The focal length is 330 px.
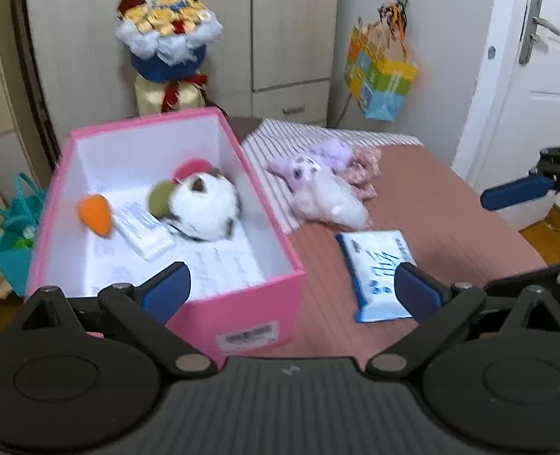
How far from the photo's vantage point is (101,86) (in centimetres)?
84.9

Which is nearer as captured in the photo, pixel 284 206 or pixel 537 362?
pixel 537 362

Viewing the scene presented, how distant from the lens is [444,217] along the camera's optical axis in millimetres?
441

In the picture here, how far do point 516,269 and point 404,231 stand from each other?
0.563 feet

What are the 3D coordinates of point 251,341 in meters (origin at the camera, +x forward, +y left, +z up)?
(0.267, 0.023, -0.095)

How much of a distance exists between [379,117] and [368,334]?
0.775 metres

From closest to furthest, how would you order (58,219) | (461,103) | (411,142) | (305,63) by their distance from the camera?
1. (58,219)
2. (411,142)
3. (461,103)
4. (305,63)

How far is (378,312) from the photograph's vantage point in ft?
1.036

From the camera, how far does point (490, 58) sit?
0.614 meters

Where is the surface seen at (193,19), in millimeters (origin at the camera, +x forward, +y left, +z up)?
(658, 210, 483)

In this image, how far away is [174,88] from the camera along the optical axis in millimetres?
781

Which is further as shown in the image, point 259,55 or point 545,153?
point 259,55

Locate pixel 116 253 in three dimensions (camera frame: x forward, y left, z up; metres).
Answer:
(0.364, 0.194, -0.035)

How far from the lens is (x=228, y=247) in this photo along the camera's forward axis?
0.383m

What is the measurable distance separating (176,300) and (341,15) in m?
1.280

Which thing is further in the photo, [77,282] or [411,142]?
[411,142]

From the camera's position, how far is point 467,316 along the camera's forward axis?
0.077m

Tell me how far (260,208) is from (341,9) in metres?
1.122

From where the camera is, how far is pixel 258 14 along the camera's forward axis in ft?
3.056

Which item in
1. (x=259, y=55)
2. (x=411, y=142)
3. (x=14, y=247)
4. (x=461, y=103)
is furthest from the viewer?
(x=259, y=55)

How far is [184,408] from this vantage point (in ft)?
0.161

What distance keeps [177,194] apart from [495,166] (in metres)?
0.976

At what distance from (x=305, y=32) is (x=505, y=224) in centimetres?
96.5
